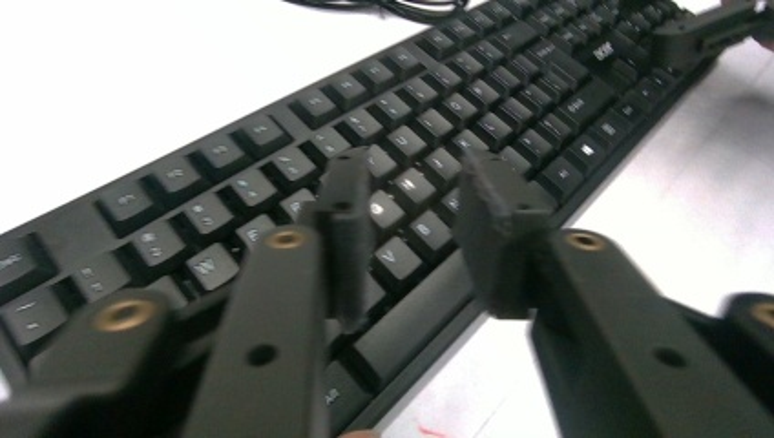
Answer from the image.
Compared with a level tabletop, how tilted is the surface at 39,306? 2 deg
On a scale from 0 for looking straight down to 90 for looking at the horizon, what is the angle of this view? 33 deg
